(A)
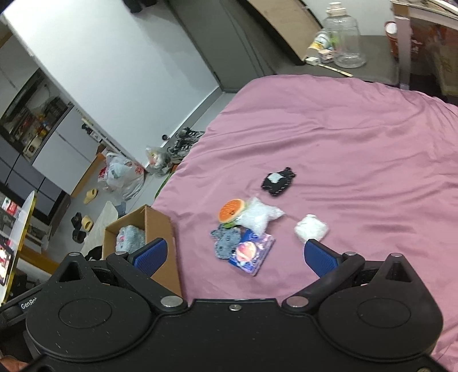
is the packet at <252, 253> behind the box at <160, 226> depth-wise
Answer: No.
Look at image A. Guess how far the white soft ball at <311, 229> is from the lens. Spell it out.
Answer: Twenty-nine centimetres.
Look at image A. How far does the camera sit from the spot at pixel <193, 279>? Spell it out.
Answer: Thirty-eight centimetres.
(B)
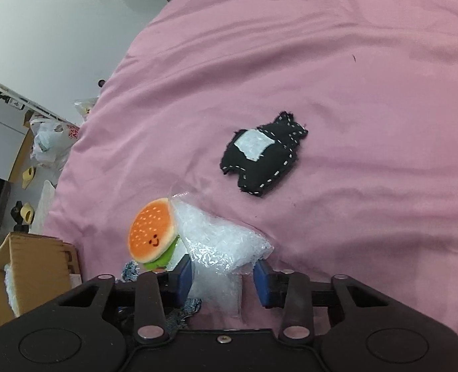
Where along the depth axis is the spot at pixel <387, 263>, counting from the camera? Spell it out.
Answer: Eleven centimetres.
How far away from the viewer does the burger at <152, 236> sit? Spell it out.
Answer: Eighteen centimetres.
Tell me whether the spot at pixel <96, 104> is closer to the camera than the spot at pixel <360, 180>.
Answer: No.
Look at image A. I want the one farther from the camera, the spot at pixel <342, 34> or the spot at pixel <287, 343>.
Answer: The spot at pixel <342, 34>.
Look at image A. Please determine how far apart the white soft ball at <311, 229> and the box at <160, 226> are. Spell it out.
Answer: Twenty-nine centimetres.
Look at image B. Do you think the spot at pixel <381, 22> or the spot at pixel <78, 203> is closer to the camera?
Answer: The spot at pixel <381, 22>.
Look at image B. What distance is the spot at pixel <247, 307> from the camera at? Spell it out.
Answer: Fourteen centimetres.
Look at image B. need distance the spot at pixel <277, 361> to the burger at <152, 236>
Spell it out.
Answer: Fifteen centimetres.
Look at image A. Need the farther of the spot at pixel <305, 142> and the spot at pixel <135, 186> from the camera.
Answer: The spot at pixel <135, 186>.
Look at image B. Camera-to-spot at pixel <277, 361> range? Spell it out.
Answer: Five centimetres.
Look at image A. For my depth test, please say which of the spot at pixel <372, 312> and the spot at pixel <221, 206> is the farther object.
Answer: The spot at pixel <221, 206>.
